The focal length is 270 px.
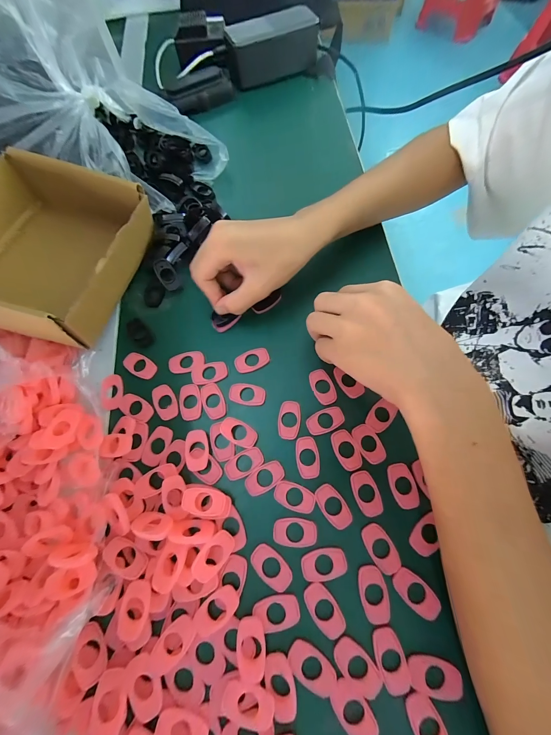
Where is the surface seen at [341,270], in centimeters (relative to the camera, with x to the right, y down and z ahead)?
(7.3, -10.8, 29.8)

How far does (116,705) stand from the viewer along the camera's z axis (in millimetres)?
166

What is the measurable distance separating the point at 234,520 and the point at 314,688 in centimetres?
11.1

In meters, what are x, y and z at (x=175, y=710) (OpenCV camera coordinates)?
(-0.063, 0.216, 0.169)

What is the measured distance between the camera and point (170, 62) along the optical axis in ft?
1.397

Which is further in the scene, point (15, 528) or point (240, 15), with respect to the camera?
point (240, 15)

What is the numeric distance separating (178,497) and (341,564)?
133mm

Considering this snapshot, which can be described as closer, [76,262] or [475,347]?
[475,347]

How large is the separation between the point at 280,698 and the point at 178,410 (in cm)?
20.6

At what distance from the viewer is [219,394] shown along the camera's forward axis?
243mm

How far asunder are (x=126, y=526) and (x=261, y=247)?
23.8 cm

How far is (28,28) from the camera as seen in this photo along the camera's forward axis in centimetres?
24.6

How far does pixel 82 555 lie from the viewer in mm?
189

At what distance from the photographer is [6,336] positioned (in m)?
0.251

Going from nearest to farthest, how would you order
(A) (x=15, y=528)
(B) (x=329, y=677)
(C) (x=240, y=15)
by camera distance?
(B) (x=329, y=677) < (A) (x=15, y=528) < (C) (x=240, y=15)

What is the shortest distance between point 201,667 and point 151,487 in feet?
0.397

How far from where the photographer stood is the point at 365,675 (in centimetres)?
17.7

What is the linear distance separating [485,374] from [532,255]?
0.322 ft

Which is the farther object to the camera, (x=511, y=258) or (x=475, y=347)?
(x=475, y=347)

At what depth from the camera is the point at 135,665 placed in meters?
0.176

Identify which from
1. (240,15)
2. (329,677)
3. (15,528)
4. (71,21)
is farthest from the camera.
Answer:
(240,15)

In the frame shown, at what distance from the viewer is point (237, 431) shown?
227 mm

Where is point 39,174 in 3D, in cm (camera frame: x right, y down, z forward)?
(-23.5, -19.2, 26.6)
